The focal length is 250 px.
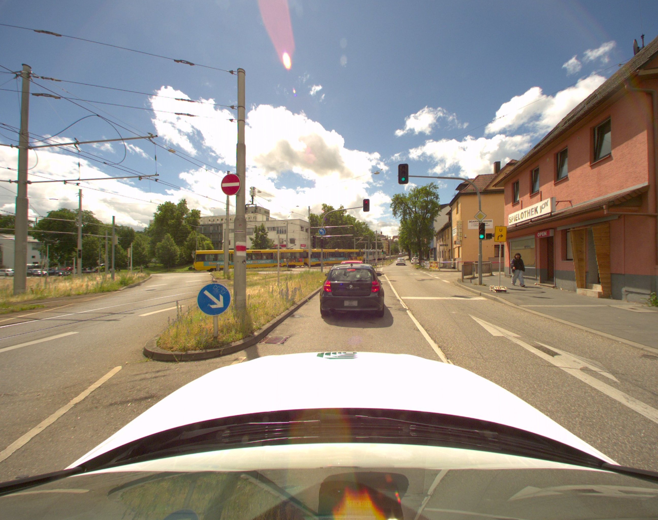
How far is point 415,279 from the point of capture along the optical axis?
58.8ft

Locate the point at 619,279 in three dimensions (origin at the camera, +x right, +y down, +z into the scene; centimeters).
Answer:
(925, 66, 797)

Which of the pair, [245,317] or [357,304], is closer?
[245,317]

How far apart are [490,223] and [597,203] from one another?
2089 centimetres

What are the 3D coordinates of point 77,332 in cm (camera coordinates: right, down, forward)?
(-594, 169, 572)

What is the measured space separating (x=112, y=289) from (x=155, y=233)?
74.8 m

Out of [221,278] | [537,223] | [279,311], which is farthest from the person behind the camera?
[221,278]

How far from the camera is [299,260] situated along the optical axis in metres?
46.4

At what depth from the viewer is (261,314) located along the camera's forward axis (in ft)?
20.1

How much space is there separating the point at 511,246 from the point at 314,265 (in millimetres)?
37087

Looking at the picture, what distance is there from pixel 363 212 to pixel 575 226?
42.5ft

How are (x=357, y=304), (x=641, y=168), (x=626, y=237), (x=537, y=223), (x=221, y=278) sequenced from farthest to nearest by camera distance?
(x=221, y=278) > (x=537, y=223) > (x=626, y=237) > (x=641, y=168) > (x=357, y=304)

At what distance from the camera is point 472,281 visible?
14470mm

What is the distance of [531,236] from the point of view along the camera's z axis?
1323 cm

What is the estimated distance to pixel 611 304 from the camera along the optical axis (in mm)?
7138

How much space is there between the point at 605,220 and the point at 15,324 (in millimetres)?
17975

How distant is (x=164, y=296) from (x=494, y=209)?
99.8ft

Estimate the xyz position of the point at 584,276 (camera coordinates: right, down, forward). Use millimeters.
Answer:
(9603, 685, 9425)

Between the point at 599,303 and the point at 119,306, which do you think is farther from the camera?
the point at 119,306

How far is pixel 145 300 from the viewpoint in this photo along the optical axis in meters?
10.1

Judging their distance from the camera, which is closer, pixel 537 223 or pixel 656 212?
pixel 656 212

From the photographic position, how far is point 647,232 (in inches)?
278

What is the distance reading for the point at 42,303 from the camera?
9.83m
